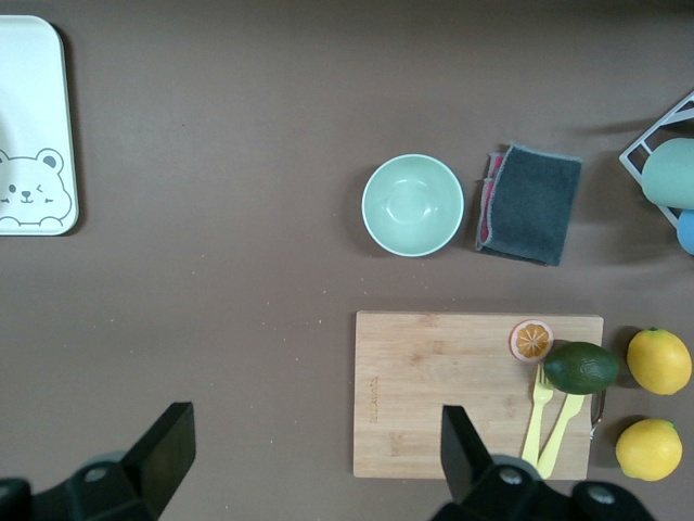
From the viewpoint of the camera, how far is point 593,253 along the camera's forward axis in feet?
1.815

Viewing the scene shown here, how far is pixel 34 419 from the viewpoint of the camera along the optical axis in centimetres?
59.3

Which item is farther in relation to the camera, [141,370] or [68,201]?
[141,370]

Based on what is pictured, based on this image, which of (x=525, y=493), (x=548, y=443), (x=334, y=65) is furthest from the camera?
(x=548, y=443)

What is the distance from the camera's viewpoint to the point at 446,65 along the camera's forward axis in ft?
1.719

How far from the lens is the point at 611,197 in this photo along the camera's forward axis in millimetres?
543

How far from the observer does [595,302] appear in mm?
562

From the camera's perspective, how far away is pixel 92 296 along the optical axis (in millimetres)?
569

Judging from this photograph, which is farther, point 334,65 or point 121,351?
point 121,351

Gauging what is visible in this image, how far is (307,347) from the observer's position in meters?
0.575

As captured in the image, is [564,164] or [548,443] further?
[548,443]

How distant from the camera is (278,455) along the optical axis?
59.7cm

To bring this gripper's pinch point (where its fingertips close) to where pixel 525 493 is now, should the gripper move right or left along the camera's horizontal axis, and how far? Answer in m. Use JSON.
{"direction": "right", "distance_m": 0.052}

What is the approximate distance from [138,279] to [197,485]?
311 mm

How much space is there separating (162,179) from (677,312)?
711mm

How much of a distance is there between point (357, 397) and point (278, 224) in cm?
25.7

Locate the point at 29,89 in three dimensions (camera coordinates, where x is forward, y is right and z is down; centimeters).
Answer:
(52.8, -40.6, -21.9)

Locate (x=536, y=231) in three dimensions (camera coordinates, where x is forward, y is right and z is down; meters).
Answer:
(0.530, 0.236, -0.039)

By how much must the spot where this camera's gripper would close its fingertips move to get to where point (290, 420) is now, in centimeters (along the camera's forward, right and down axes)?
(42.5, -7.3, 16.3)

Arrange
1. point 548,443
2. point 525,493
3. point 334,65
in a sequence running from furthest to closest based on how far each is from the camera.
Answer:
point 548,443, point 334,65, point 525,493

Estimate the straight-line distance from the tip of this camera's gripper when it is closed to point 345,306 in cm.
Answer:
40.3

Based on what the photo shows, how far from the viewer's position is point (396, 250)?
51.1 centimetres

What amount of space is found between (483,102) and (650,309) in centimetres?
35.9

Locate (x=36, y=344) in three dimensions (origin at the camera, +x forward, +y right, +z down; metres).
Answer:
(0.578, -0.436, 0.115)

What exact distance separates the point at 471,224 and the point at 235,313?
0.336 metres

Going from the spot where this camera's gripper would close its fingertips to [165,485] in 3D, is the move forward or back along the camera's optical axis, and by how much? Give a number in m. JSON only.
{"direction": "back", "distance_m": 0.038}

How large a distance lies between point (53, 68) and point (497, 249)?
601 mm
